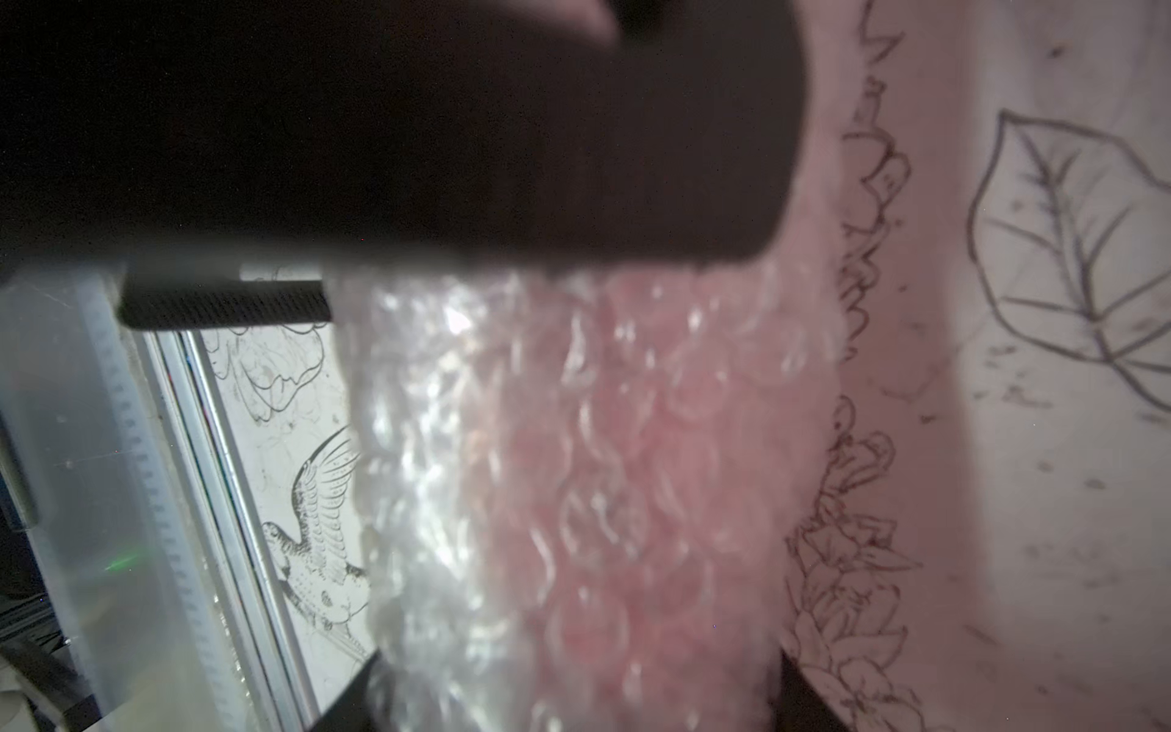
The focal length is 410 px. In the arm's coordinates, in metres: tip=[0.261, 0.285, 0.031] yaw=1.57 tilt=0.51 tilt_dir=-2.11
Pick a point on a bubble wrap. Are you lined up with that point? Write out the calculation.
Bubble wrap: at (526, 565)
Spot straight below the gripper: (616, 535)
Gap right in the image ≈ 0.009 m (measured in the arm's xy plane; from this camera angle, the point appears left of the landing spot)
Gap up in the image ≈ 0.034 m (measured in the arm's xy plane; from this camera angle, the point appears below the landing spot)
Image right, in the arm's axes = (cos(yaw), sin(yaw)) = (cos(1.57), sin(1.57)) = (0.001, 1.000)
Image up, in the arm's axes = (-sin(yaw), cos(yaw)) = (-1.000, 0.001)
Move = gap right × image right + gap up × image up = 0.009 × (0.001, 1.000) + 0.034 × (-1.000, 0.001) = (-0.034, 0.009) m
Target = tip + move = (0.261, 0.285) + (-0.034, 0.009) = (0.227, 0.294) m
Distance to move = √((-0.034)² + 0.009²) = 0.035 m
Lined up (within 0.02 m)? 0.035 ≥ 0.02, so no
